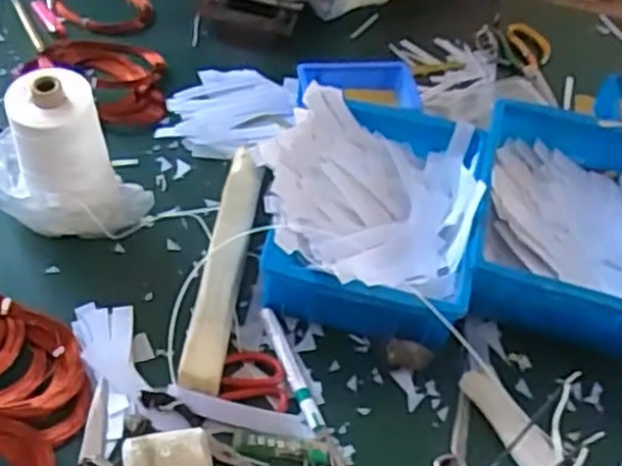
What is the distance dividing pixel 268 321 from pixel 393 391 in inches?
5.55

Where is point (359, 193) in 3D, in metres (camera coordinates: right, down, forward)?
(0.049, -0.041, 0.801)

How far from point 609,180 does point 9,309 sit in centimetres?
68.8

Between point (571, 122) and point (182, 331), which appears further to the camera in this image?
point (571, 122)

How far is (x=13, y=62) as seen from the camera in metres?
0.969

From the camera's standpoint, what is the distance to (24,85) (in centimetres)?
71.4

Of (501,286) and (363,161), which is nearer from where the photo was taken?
(501,286)

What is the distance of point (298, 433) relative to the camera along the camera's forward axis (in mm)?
687

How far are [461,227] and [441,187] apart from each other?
0.088 metres

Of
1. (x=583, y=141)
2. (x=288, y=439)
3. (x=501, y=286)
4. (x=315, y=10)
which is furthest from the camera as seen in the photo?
(x=315, y=10)

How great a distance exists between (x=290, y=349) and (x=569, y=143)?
42.5 cm

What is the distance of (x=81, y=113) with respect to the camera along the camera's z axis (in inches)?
28.13

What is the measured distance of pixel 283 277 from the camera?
0.722 metres

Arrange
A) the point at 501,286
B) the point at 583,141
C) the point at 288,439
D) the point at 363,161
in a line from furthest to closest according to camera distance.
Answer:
1. the point at 583,141
2. the point at 363,161
3. the point at 501,286
4. the point at 288,439

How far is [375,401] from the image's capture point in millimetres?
730

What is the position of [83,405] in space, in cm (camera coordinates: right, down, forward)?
(-20.4, 15.5, 66.1)

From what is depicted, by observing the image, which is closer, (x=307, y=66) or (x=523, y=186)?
(x=523, y=186)

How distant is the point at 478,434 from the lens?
0.706 m

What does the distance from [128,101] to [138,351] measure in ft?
1.155

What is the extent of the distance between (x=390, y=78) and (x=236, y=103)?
20.6 cm

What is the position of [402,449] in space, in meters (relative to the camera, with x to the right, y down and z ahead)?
(0.085, 0.199, 0.696)

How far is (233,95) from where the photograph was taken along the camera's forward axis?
3.253ft

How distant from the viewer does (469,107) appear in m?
1.051
